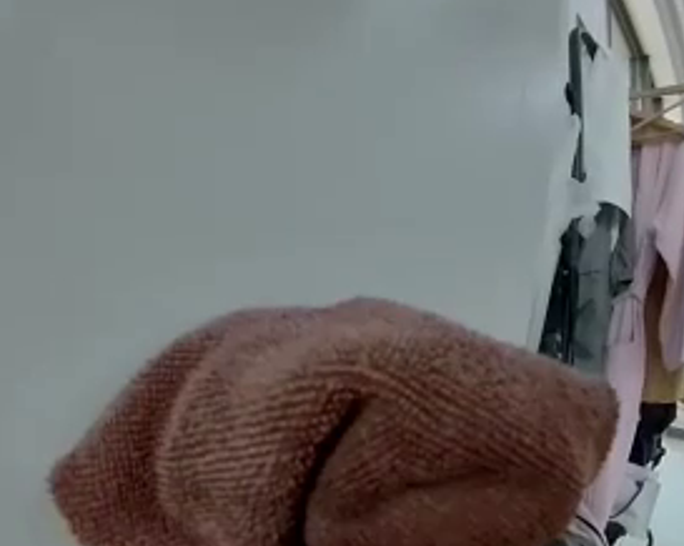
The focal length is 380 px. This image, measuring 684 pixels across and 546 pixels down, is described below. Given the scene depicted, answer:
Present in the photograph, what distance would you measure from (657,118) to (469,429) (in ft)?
3.327

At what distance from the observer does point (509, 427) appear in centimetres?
5.4

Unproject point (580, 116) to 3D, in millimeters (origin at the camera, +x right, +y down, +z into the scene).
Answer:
(442, -318, 635)

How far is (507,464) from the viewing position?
53 millimetres

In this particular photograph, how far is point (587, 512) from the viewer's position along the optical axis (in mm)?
583

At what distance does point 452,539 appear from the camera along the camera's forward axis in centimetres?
5.1

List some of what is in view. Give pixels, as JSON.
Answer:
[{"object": "cloth", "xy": [339, 452]}, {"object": "pale door", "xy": [78, 76]}]

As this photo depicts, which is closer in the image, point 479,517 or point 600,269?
point 479,517

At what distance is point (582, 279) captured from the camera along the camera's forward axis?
662mm

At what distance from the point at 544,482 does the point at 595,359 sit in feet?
2.627

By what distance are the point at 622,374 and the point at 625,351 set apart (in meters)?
0.050

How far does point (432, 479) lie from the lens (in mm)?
56

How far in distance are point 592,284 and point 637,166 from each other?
0.330 m

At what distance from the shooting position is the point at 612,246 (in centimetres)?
69.4

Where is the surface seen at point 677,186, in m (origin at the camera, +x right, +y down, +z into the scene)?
(0.690, -0.214, 0.624)

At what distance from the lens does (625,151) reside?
2.248 feet
